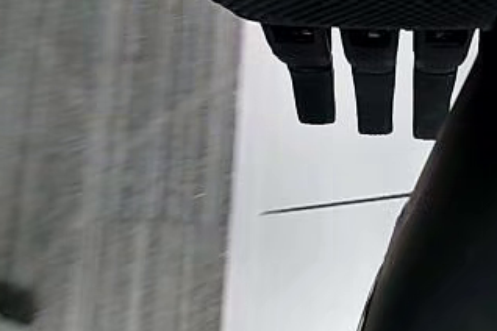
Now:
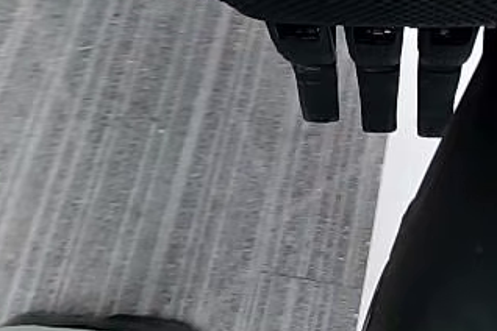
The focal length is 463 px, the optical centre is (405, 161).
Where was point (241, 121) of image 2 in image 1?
[41, 44]
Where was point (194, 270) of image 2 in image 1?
[6, 225]
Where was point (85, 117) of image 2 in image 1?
out of view
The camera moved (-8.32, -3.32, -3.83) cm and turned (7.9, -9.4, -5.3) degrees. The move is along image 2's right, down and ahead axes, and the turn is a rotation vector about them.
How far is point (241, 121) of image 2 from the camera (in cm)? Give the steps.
In image 1: (41, 44)
Lens distortion: small
Without the rotation = (41, 44) rotated by (-7.9, 9.4, 5.3) degrees = (166, 93)
Shift in x = 166 - 241 = -75 px
Pixels from centre = 166 - 405 = -239 px
Depth = (focal length × move right - pixels from centre × move ahead) / shift = (463 × (-8.32) - (-239) × (-3.83)) / (-75) = (-3852.16 - 915.37) / (-75) = -4767.53 / (-75) = 63.6 cm
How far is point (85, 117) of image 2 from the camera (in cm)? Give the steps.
In image 1: out of view, so can't triangulate
Depth by eye ≈ 54.8 cm
